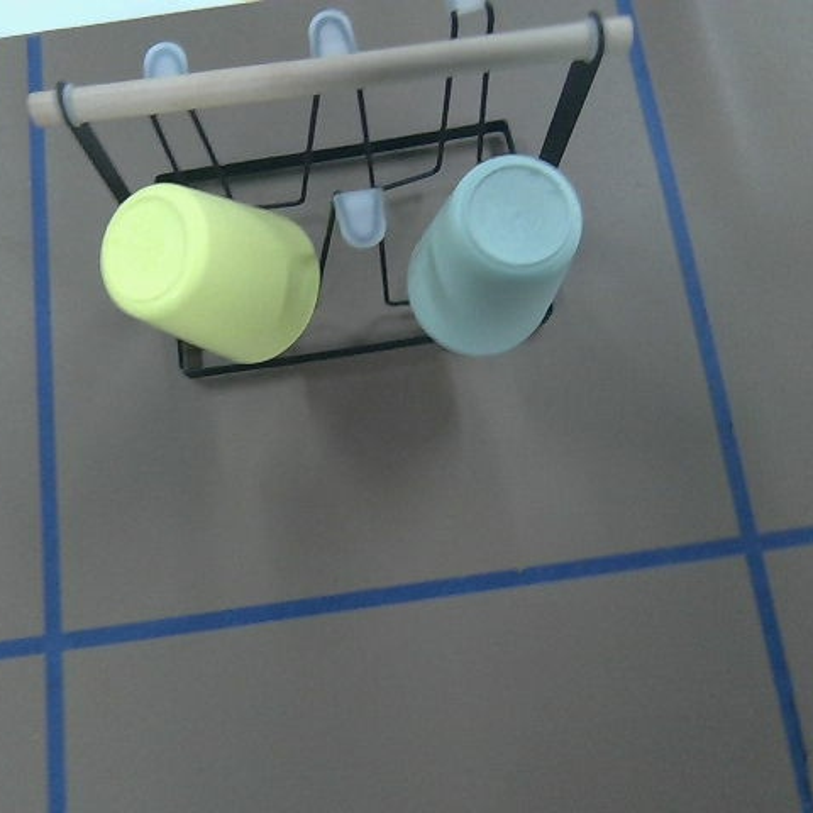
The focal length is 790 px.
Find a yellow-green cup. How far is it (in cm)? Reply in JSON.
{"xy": [215, 271], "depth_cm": 32.8}
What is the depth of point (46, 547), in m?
0.464
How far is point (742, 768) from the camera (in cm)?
43.0
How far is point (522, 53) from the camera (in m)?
0.330
